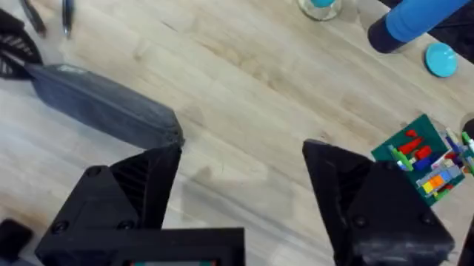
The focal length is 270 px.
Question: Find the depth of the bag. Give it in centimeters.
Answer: 38.5 centimetres

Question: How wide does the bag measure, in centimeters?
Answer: 8.1 centimetres

